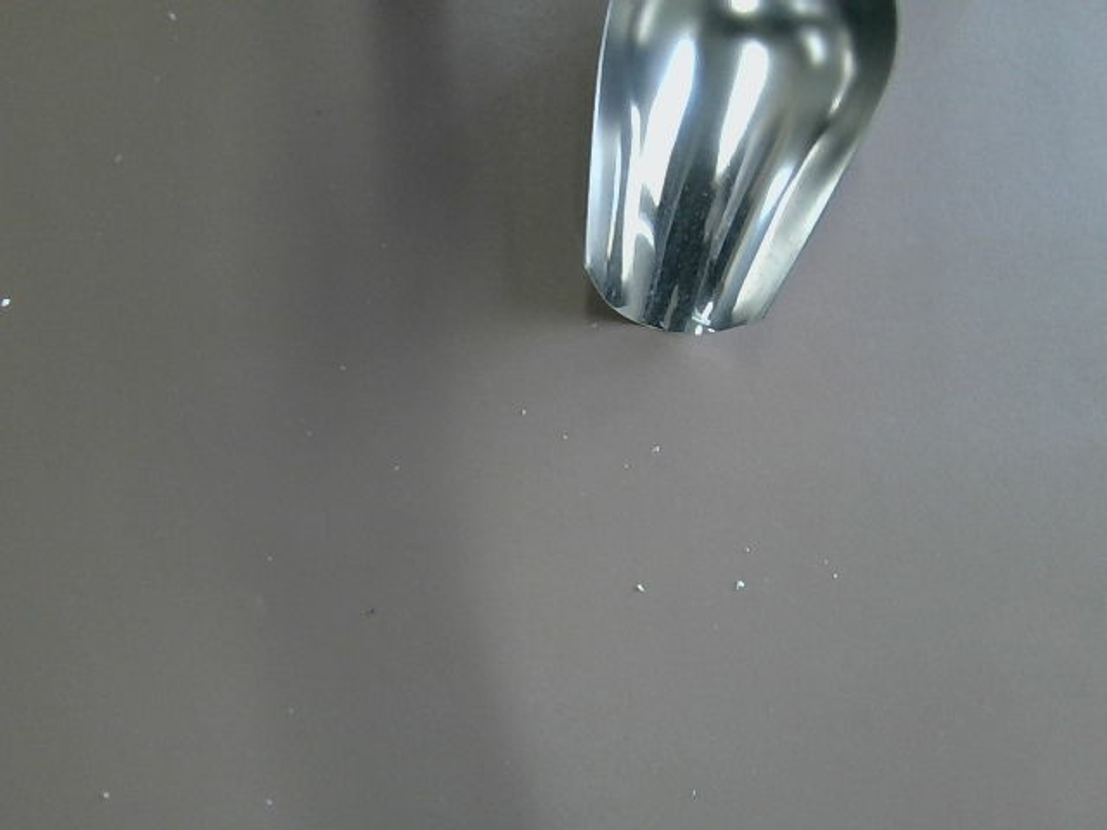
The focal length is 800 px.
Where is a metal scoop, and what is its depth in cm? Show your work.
Location: (735, 104)
Endpoints: (591, 153), (843, 170)
Size in pixels = √((843 − 591)² + (170 − 153)²) = 253 px
Actual size ≈ 8.7 cm
Distance = focal length × actual size / size in pixels = 800 × 8.7 / 253 = 27.5 cm
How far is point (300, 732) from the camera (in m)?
0.32
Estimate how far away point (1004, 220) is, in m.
0.31
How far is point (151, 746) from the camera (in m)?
0.32
